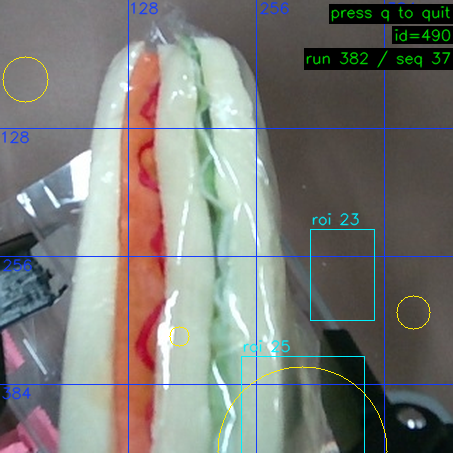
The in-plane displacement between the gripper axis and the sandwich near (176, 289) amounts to 4 millimeters to the right and 21 millimeters up.
